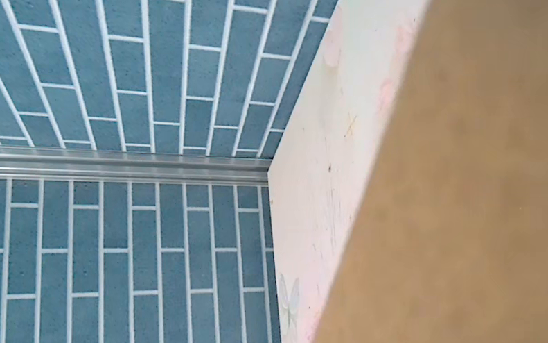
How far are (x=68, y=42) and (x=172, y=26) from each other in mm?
113

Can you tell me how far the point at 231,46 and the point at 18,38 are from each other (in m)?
0.22

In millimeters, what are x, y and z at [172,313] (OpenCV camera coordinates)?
(-153, 206, 705)

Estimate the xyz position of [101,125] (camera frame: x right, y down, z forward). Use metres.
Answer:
(-0.232, -0.049, 0.702)

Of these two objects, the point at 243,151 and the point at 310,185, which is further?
the point at 243,151

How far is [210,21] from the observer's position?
544 mm

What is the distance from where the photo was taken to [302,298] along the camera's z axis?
1.833 ft

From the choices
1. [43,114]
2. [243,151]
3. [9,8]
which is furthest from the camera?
[243,151]

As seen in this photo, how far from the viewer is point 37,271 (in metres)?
0.69

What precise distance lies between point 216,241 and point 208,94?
226mm

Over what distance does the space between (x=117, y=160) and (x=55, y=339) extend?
0.27 meters

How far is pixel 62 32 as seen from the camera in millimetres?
548

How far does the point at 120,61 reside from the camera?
0.59m

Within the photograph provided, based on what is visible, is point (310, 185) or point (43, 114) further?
point (43, 114)

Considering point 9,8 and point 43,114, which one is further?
point 43,114

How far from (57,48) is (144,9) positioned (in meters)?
0.12

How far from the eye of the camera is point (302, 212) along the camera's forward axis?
560 mm

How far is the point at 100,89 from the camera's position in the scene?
0.63 m

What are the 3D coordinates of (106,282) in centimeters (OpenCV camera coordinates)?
(-24.6, 16.1, 70.6)

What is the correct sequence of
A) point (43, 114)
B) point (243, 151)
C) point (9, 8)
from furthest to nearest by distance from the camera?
point (243, 151) > point (43, 114) > point (9, 8)

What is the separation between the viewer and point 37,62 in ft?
1.92

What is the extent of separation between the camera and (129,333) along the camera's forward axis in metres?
0.68

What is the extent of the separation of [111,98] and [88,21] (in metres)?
0.13
